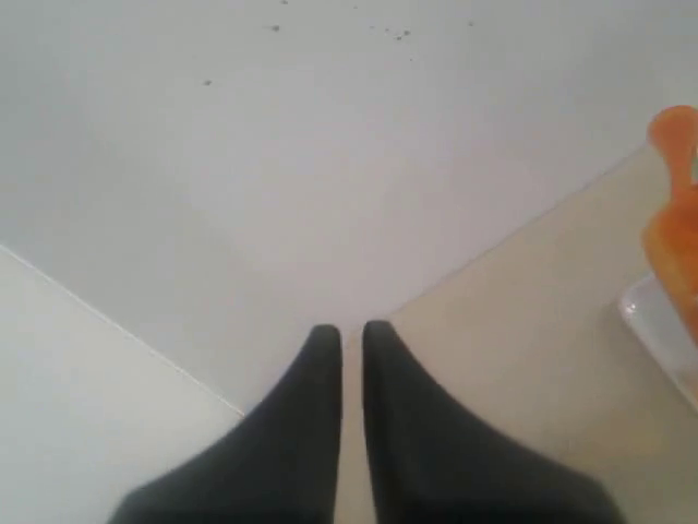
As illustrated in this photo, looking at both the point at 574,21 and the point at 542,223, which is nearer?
the point at 574,21

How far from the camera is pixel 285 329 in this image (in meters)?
0.763

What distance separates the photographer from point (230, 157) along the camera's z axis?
2.014ft

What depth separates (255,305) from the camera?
0.732m

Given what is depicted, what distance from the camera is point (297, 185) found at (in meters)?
0.642

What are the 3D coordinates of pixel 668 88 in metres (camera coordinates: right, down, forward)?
(0.382, -0.177, 0.646)

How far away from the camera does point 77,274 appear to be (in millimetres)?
669

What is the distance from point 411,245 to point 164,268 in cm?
32.1

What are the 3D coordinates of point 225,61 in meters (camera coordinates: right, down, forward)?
(-0.126, -0.182, 0.559)

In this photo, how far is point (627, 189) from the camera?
2.307 ft

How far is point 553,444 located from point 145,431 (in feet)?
1.804

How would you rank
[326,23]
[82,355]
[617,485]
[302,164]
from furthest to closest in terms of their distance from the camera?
[82,355]
[302,164]
[326,23]
[617,485]

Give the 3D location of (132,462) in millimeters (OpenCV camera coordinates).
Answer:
(-304, 319, 770)

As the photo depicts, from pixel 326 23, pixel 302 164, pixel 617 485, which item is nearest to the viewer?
pixel 617 485

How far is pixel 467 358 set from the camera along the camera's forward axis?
2.201 ft

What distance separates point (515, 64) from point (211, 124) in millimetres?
344

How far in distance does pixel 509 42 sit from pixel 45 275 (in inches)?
23.97

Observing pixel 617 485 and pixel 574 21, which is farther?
pixel 574 21

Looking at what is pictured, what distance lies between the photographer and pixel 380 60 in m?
0.577

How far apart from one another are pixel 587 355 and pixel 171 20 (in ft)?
1.804

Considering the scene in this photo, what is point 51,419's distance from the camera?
28.11 inches

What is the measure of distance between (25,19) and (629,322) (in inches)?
26.70

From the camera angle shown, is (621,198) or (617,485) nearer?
(617,485)
